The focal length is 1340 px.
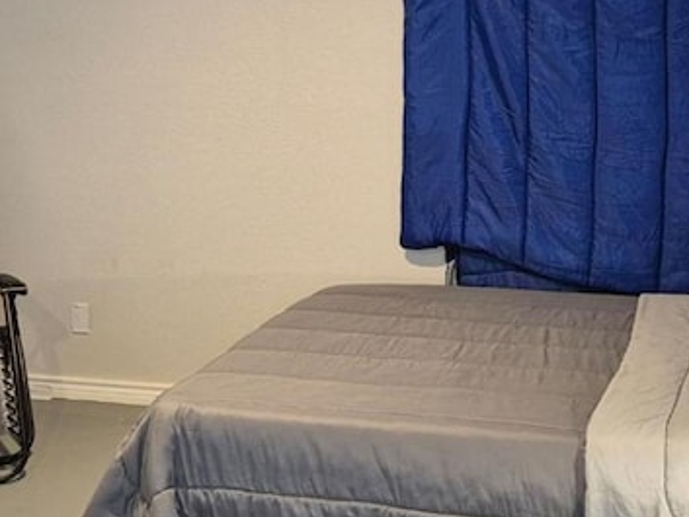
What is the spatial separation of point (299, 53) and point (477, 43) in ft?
2.00

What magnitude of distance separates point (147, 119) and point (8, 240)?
70cm

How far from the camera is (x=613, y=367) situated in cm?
314

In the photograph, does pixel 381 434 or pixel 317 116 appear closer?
pixel 381 434

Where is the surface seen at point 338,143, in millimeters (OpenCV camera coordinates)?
(-18, -369, 4305)

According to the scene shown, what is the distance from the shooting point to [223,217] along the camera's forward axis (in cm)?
448

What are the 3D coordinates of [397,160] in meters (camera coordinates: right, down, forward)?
(0.17, -0.31, 4.24)

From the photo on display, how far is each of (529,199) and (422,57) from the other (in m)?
0.55

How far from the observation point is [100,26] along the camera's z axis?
14.8ft

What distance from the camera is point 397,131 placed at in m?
4.22

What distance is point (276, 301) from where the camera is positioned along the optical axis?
176 inches

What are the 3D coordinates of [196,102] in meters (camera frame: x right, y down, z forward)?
(-0.49, -0.52, 4.44)

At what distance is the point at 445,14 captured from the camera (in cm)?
405

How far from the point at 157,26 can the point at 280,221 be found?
30.0 inches

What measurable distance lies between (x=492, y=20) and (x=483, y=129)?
0.33 m

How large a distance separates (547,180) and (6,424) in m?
1.78

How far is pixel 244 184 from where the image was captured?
175 inches

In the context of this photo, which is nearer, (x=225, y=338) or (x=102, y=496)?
(x=102, y=496)

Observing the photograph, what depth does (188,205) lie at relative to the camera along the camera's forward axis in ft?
14.8

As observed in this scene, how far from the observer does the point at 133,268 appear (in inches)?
182

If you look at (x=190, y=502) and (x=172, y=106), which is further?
(x=172, y=106)
